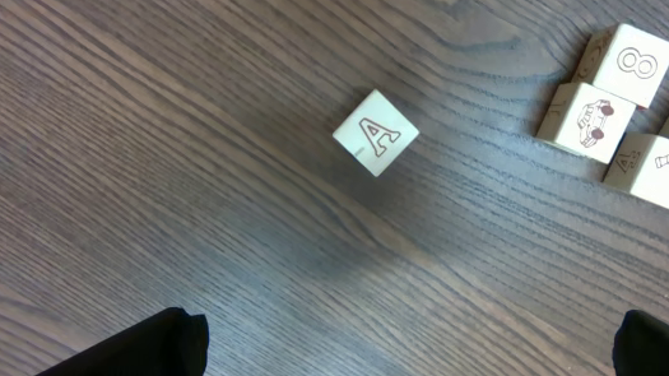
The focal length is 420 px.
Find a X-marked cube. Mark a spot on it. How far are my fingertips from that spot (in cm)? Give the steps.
Where the fingertips would meet: pixel (391, 335), depth ≈ 9.5 cm
X-marked cube: pixel (375, 134), depth ≈ 19.3 cm
Ahead = object depth − fingertip depth = 19.3 − 9.5 = 9.8 cm
Right of the fingertips ≈ -0.8 cm
Down from the fingertips ≈ -5.9 cm
Total distance = √(ahead² + right² + down²) = √(9.8² + (-0.8)² + (-5.9)²) = 11.5 cm
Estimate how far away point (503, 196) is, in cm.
23.0
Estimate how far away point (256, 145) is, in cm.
22.4
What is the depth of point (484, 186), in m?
0.229
